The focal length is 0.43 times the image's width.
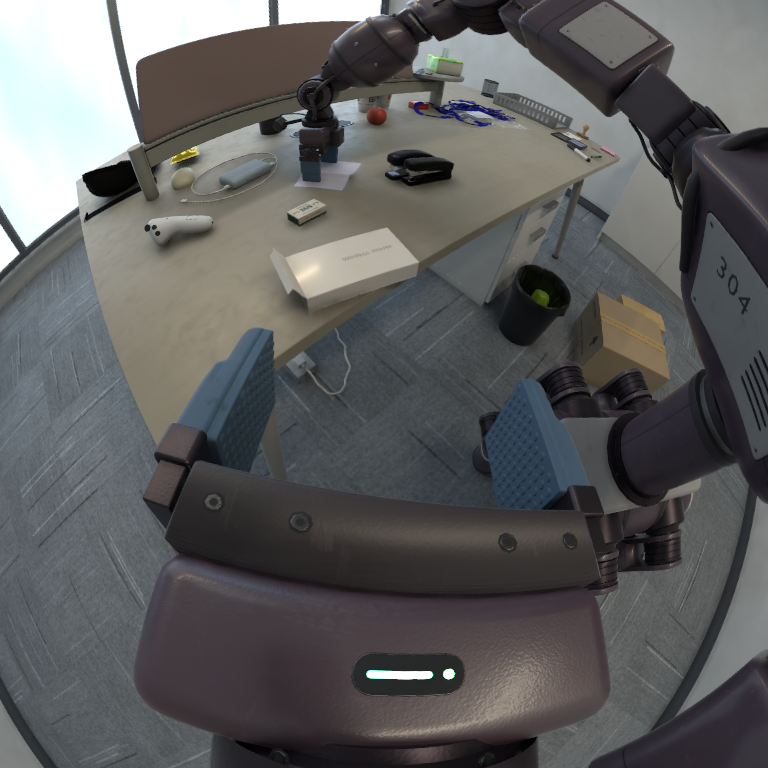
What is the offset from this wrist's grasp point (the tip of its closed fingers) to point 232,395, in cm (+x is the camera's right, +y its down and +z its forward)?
(-4.6, 0.1, -4.4)

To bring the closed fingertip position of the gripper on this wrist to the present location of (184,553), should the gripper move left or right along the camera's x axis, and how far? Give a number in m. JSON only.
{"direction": "left", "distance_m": 0.042}

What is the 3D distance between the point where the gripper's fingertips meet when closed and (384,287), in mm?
358

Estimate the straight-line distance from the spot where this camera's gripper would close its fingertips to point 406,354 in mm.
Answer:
1179

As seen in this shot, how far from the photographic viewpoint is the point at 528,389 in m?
0.12

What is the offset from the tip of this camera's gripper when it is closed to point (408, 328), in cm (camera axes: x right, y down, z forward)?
(9.8, -23.2, 123.3)

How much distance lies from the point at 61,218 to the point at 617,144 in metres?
4.21

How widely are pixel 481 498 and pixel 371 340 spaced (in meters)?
0.73

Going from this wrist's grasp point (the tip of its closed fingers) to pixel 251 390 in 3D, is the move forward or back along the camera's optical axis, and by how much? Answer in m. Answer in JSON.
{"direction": "back", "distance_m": 0.031}

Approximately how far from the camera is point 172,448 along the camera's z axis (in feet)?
0.22

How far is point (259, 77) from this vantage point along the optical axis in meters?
0.52

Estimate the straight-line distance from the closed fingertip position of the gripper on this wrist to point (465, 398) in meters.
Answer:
1.14

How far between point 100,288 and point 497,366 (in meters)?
1.32

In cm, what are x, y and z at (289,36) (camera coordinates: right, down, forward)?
(-22.8, -83.9, 46.4)

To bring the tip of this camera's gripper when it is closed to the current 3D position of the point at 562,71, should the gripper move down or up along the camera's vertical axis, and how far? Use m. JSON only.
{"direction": "up", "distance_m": 0.432}

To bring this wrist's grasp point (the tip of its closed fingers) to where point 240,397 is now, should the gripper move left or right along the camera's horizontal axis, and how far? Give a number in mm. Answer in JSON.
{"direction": "left", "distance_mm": 45}

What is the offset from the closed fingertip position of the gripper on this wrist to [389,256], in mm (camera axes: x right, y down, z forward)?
(4, -181, 312)

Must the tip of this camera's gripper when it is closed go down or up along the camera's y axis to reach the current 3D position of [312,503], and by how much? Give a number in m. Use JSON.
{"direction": "down", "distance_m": 0.021}

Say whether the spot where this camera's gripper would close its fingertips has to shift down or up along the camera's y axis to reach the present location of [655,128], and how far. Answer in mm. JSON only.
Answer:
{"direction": "up", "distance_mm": 300}

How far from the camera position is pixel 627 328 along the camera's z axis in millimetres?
1162
